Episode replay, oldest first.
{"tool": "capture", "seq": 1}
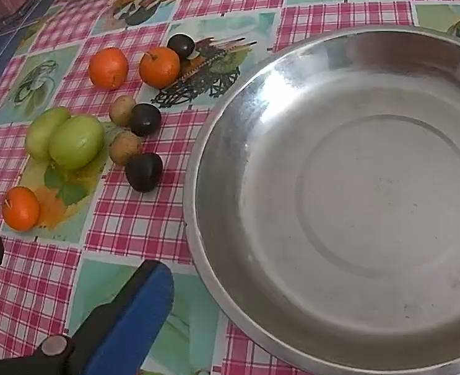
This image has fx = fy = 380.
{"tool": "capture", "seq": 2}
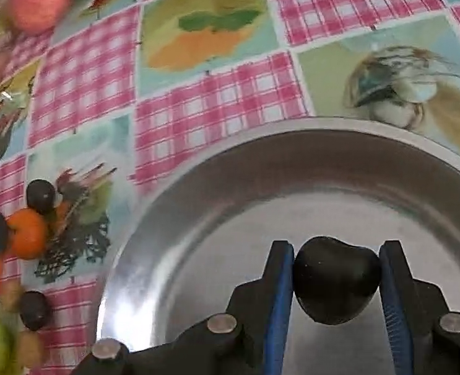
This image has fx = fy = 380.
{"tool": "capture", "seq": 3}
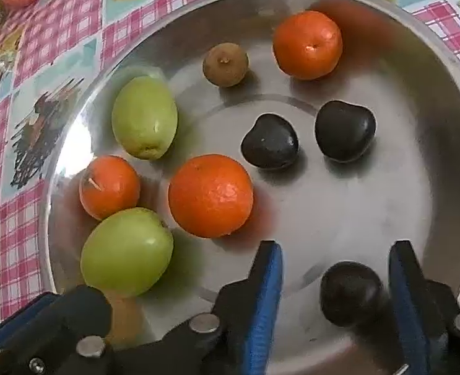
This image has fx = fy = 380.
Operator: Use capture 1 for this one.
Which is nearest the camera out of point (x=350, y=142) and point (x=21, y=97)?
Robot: Point (x=350, y=142)
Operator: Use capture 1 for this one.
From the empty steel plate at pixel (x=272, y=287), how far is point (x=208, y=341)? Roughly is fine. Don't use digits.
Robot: Fifty millimetres
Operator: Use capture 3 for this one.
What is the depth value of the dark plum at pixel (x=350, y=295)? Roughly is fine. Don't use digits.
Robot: One hundred thirty-three millimetres
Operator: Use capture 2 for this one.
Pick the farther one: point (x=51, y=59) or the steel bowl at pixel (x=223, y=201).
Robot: Point (x=51, y=59)
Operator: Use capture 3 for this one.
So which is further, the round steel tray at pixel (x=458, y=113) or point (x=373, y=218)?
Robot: Point (x=373, y=218)
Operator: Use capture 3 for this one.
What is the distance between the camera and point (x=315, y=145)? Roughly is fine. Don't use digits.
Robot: One hundred eighty-seven millimetres
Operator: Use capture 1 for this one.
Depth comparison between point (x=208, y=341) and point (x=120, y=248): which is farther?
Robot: Point (x=120, y=248)
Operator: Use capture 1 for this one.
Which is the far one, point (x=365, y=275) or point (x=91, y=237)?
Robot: Point (x=91, y=237)
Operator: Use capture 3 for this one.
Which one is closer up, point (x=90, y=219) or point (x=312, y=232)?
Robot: Point (x=312, y=232)
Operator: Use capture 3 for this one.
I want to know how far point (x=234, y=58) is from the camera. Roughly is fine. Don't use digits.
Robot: Two hundred four millimetres
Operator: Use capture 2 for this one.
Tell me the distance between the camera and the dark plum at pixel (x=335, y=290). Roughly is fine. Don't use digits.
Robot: One hundred nine millimetres
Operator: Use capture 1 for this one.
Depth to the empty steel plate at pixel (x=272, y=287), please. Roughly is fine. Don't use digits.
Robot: Two hundred twelve millimetres
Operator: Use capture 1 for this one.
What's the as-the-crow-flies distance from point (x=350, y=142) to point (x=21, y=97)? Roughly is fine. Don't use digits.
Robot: Three hundred ninety-seven millimetres
